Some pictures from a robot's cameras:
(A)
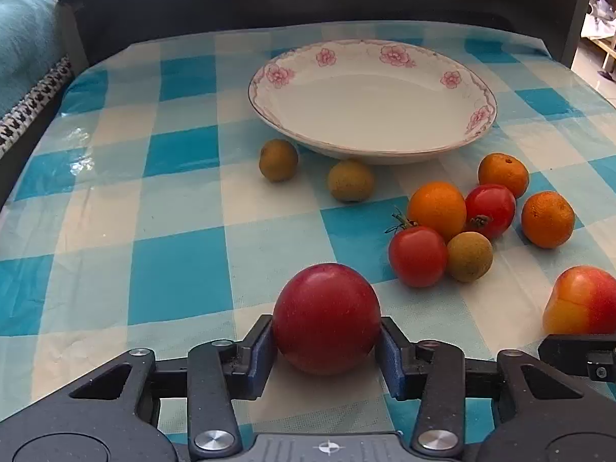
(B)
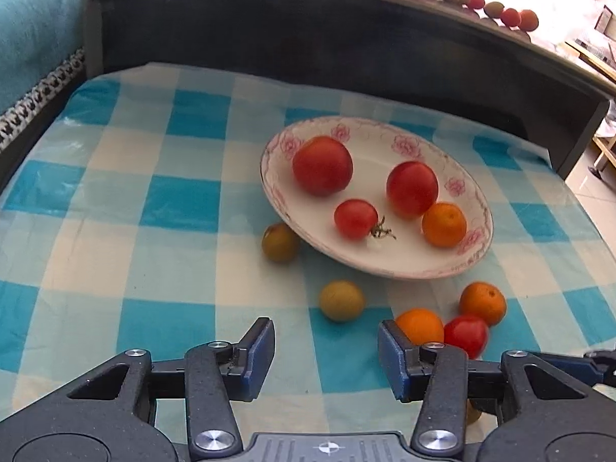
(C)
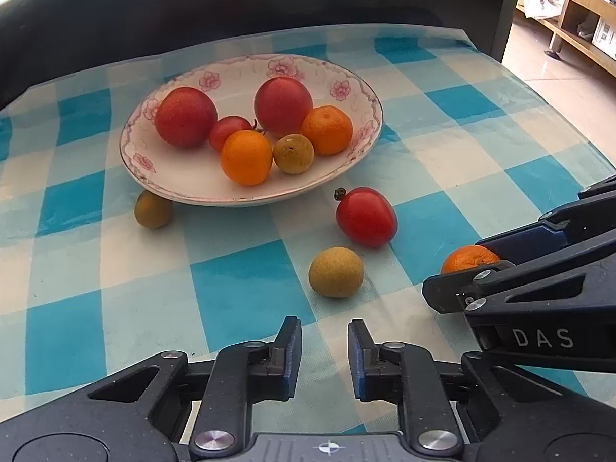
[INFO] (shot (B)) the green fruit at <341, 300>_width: 2.7 cm
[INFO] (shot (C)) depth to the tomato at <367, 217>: 20.3 cm
